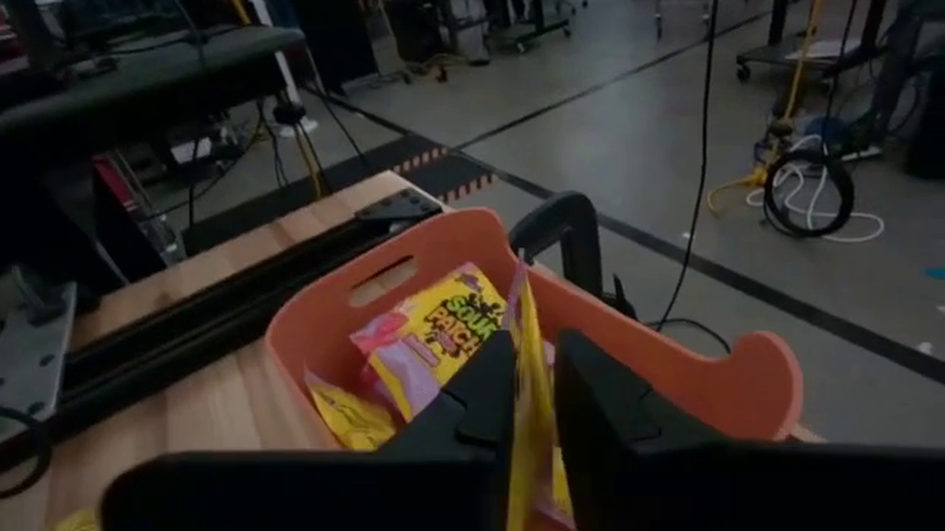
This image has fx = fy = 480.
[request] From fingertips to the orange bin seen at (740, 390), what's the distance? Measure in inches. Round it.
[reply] Close to 5 in.
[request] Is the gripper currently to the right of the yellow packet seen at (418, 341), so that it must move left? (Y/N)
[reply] Y.
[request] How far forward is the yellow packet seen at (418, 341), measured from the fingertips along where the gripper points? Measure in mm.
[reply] About 114 mm, forward only.
